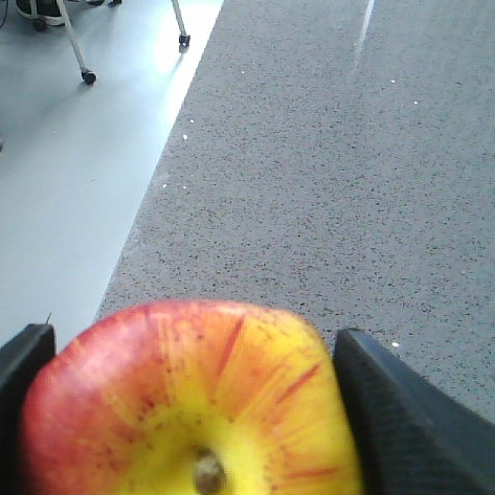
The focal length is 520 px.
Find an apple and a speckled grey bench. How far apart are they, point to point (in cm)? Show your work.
Apple: pixel (194, 419), depth ~ 9.1 cm
Speckled grey bench: pixel (366, 158), depth ~ 61.0 cm
Gap in the image plane ~ 23.3 cm
Depth gap = 61.0 - 9.1 = 51.9 cm
Distance = sqrt(gap in the image plane**2 + depth gap**2) = sqrt(23.3**2 + 51.9**2) = 56.9 cm
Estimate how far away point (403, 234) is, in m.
0.532
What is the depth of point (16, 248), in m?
1.624
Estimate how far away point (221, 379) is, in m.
0.093
